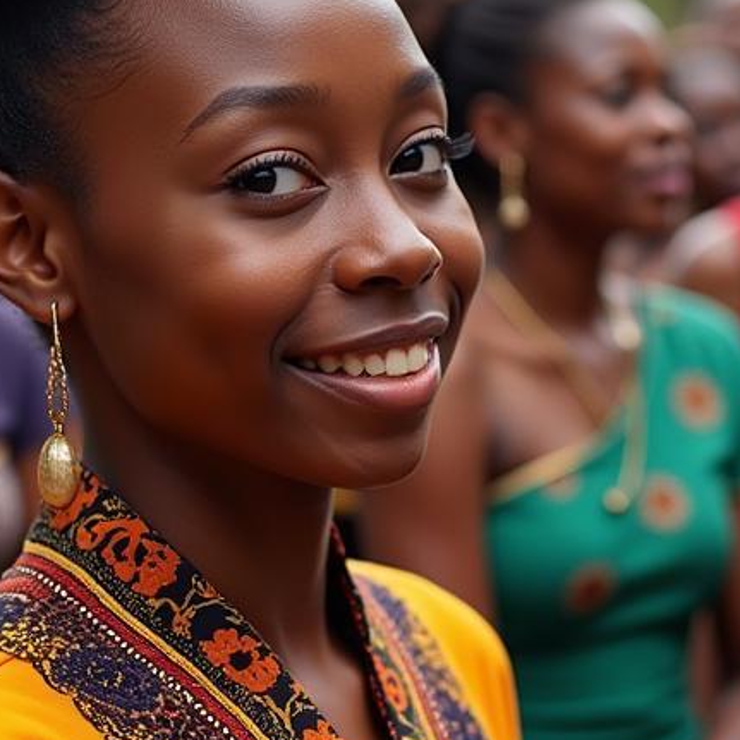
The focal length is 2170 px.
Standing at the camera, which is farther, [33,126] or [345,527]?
[345,527]

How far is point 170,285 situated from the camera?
163 centimetres

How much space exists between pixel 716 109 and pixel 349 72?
6.13 meters

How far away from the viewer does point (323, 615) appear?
193cm

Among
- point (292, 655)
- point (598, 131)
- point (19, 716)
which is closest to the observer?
point (19, 716)

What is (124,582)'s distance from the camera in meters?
1.72

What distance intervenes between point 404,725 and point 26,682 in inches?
16.2

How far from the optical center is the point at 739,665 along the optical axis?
3713 mm

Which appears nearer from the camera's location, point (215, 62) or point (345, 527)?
point (215, 62)

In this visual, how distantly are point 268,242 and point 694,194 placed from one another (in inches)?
248

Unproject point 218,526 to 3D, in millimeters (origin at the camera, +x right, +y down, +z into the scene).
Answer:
(-125, 129, 1781)

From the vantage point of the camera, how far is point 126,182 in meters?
1.65

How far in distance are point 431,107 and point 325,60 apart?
0.12 metres

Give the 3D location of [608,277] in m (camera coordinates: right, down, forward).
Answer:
(0.43, -0.17, 3.97)

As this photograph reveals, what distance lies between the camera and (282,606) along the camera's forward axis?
1.85 meters

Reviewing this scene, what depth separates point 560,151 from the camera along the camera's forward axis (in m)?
3.85

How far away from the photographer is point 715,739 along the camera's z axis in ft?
11.8

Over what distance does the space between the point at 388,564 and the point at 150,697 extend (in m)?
1.74

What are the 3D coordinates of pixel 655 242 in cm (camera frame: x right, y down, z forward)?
(102, -45, 782)

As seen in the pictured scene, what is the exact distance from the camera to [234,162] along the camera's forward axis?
1.63 meters

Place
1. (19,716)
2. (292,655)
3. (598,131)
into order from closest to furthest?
1. (19,716)
2. (292,655)
3. (598,131)

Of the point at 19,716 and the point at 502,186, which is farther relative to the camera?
the point at 502,186

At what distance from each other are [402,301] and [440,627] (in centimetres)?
59
